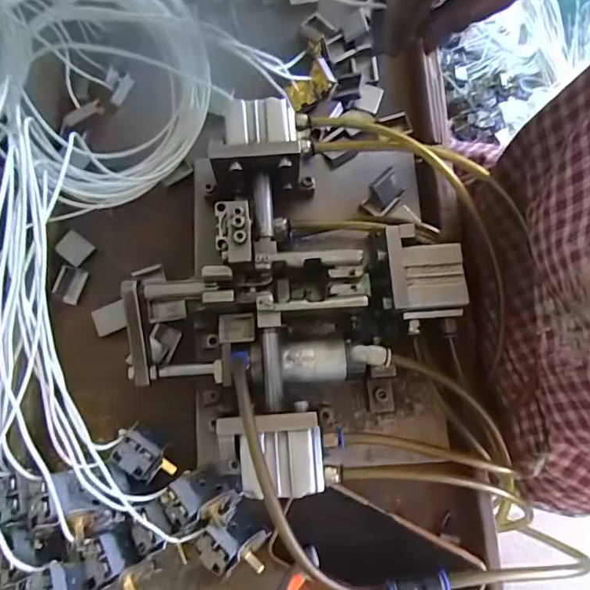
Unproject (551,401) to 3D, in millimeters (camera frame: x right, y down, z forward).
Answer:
(181, 76, 319)

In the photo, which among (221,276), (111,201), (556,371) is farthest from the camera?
(111,201)

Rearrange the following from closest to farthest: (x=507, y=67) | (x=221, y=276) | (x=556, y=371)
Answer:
(x=556, y=371) < (x=221, y=276) < (x=507, y=67)

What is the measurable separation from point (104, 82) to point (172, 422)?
35.0 cm

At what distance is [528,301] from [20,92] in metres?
0.453

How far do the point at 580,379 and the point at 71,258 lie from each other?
16.78 inches

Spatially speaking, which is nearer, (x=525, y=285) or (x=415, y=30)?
(x=415, y=30)

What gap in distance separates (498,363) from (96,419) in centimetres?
36.0

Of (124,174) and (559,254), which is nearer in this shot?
(559,254)

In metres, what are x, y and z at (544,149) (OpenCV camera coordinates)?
(0.175, -0.102, 0.318)

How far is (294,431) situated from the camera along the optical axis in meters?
0.320

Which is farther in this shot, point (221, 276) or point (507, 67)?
point (507, 67)

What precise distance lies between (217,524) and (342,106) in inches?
15.85

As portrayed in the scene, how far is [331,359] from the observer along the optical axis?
37.4 centimetres

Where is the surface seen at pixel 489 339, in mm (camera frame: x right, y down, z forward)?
(174, 40, 405)

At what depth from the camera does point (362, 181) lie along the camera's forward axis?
0.468 m

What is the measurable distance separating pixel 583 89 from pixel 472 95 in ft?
2.789

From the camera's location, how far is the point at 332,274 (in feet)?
1.213

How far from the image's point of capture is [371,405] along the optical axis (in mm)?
393

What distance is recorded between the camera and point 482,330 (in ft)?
1.346

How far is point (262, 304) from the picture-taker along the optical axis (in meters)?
0.349

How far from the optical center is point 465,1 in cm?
29.7

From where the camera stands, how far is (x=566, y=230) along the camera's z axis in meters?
0.272
